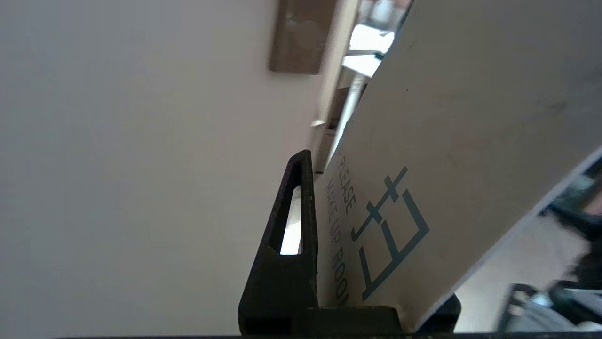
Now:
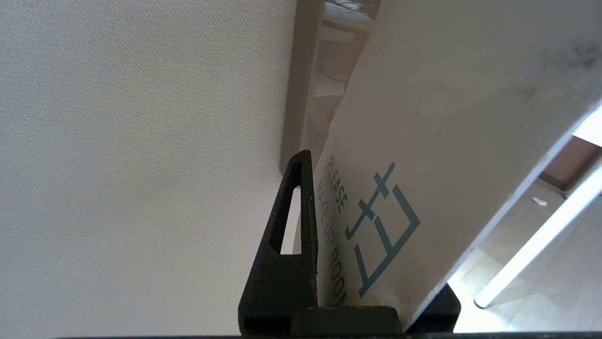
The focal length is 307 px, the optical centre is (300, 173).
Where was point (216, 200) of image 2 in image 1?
[245, 77]
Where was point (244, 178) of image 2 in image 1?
[260, 66]
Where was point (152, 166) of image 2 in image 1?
[221, 47]
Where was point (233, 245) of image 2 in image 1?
[247, 113]
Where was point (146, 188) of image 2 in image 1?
[215, 60]
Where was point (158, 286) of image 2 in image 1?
[204, 135]
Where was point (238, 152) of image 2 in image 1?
[260, 48]
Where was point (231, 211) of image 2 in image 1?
[250, 87]
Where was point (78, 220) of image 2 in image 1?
[181, 73]
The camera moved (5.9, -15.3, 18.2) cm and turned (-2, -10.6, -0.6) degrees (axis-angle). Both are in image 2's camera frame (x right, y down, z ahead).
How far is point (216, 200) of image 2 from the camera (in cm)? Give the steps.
Same point in image 1: (245, 77)
Lens distortion: small
With the camera's turn undone = (245, 77) rotated by (2, 10.6, 0.6) degrees = (303, 66)
Disparity in y = 66 - 200 = -134 px
Pixels from centre = 66 - 173 = -107 px
Depth = (focal length × move down - pixels from centre × move ahead) / disparity = (307 × (-15.3) - (-107) × 18.2) / (-134) = (-4697.1 - (-1947.4)) / (-134) = -2749.7 / (-134) = 20.5 cm
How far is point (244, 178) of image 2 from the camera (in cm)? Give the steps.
Same point in image 1: (260, 66)
Lens distortion: small
With the camera's turn undone = (260, 66) rotated by (2, 10.6, 0.6) degrees = (318, 54)
Disparity in y = 54 - 178 = -124 px
Pixels from centre = 54 - 173 = -119 px
Depth = (focal length × move down - pixels from centre × move ahead) / disparity = (307 × (-15.3) - (-119) × 18.2) / (-124) = (-4697.1 - (-2165.8)) / (-124) = -2531.3 / (-124) = 20.4 cm
